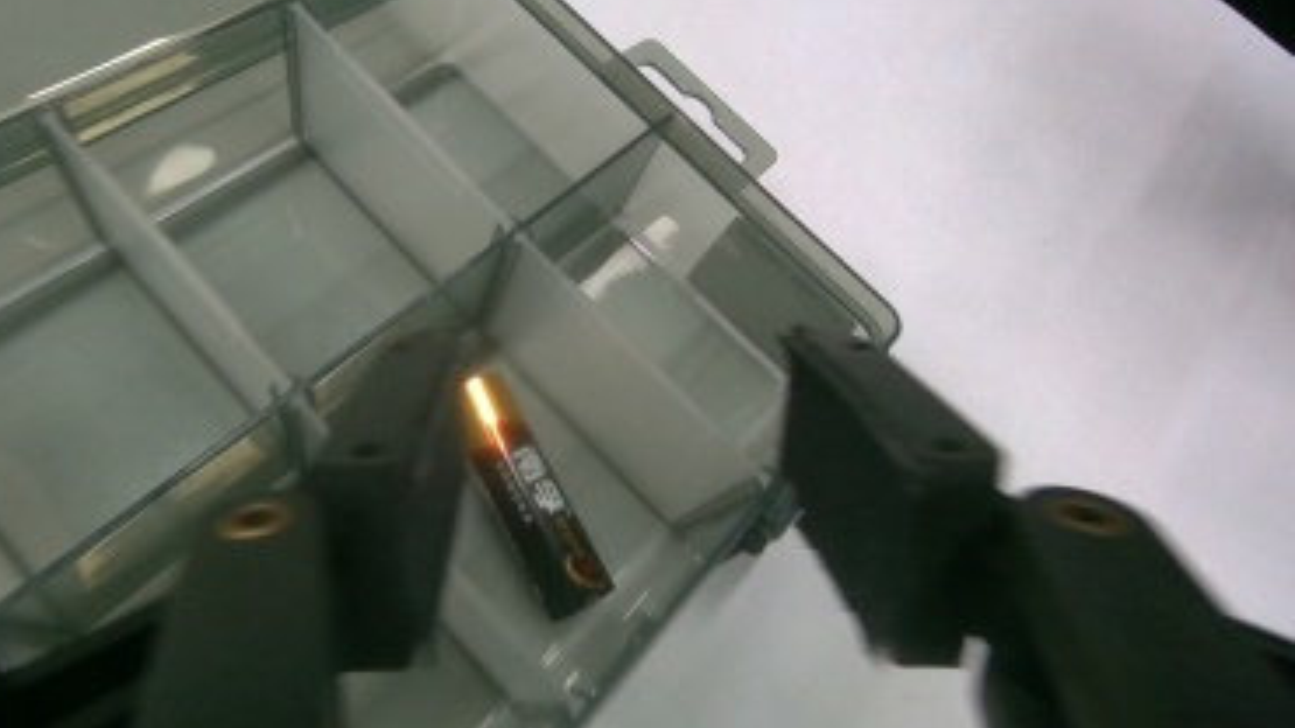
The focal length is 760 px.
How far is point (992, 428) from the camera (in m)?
0.199
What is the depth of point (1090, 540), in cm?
6.5
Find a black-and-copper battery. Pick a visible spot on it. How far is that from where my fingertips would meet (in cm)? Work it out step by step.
Where the fingertips would meet: at (618, 386), depth ≈ 11.4 cm
Black-and-copper battery: at (533, 509), depth ≈ 14.7 cm
Ahead = object depth - fingertip depth = 14.7 - 11.4 = 3.3 cm
Right of the fingertips ≈ -1.3 cm
Down from the fingertips ≈ 2.6 cm
Distance = √(ahead² + right² + down²) = √(3.3² + (-1.3)² + 2.6²) = 4.4 cm
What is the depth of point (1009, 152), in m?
0.247
